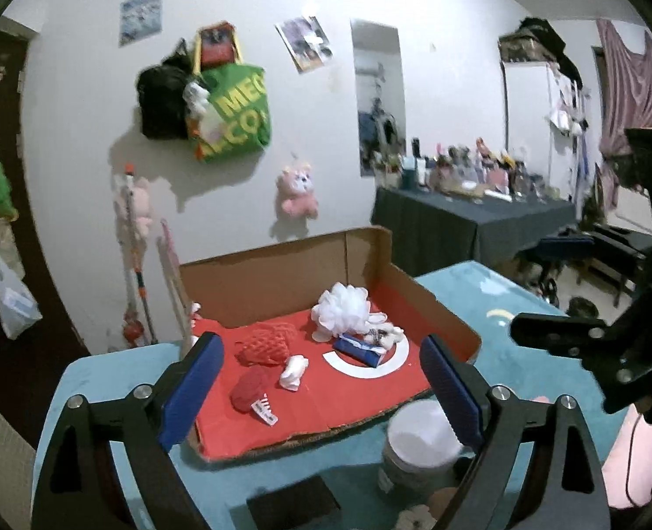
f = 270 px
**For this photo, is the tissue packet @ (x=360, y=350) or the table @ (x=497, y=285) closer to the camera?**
the tissue packet

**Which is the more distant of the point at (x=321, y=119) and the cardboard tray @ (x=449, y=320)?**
the point at (x=321, y=119)

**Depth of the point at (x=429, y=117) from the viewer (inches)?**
around 50.8 inches

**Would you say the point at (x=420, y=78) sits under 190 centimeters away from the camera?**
yep

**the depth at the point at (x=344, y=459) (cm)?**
around 23.7 centimeters

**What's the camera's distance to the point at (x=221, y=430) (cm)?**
around 25.0 centimeters

